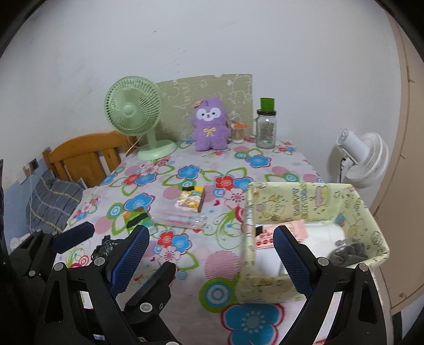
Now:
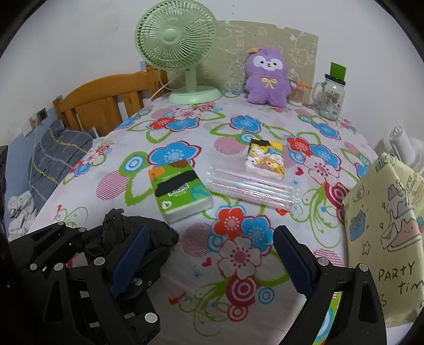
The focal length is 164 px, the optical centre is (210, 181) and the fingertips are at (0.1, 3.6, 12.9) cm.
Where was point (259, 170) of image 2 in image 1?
[182, 208]
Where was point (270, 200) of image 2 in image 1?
[188, 225]
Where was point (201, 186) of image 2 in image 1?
[149, 221]
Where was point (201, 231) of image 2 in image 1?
[150, 244]
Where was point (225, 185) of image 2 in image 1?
[163, 219]
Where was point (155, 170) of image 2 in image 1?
[126, 214]
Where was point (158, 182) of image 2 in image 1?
[127, 220]
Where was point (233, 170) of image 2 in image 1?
[168, 210]
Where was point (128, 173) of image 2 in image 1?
[112, 217]
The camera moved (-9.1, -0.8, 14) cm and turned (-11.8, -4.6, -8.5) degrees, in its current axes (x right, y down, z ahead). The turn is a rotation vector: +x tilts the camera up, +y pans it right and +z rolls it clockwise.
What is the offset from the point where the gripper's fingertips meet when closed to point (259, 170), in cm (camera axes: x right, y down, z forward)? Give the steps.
Match in image 1: (182, 208)
Lens distortion: small
Without the rotation = (182, 208) rotated by (11.8, 4.6, 8.5) degrees = (194, 171)
Parallax in x = 194 - 259 = -65 px
Pixels from centre = 194 - 210 = -16 px
Depth = (focal length * move right - pixels from centre * move ahead) / parallax = (164 * (-9.1) - (-16) * 14) / (-65) = (-1492.4 - (-224)) / (-65) = -1268.4 / (-65) = 19.5 cm
Right of the camera ≈ 6.1 cm
Down from the camera ≈ -1.4 cm
From the fingertips = (right, down, depth) - fingertips = (6.1, -1.4, 19.5) - (0.1, 3.6, 12.9) = (6.0, -5.0, 6.6) cm
Is that point where the fingertips would close? no
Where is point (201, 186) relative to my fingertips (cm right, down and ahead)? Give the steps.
Match in image 1: (149, 221)
Lens distortion: too large to triangulate
Estimated depth ≈ 17.2 cm
Right of the camera = (x - centre x) * depth / focal length = (201 - 210) * 17.2 / 164 = -0.9 cm
Down from the camera = (y - centre y) * depth / focal length = (186 - 181) * 17.2 / 164 = 0.5 cm
From the fingertips = (right, down, depth) - fingertips = (-0.9, 0.5, 17.2) - (0.1, 3.6, 12.9) = (-1.0, -3.1, 4.3) cm
Is that point where the fingertips would close? no
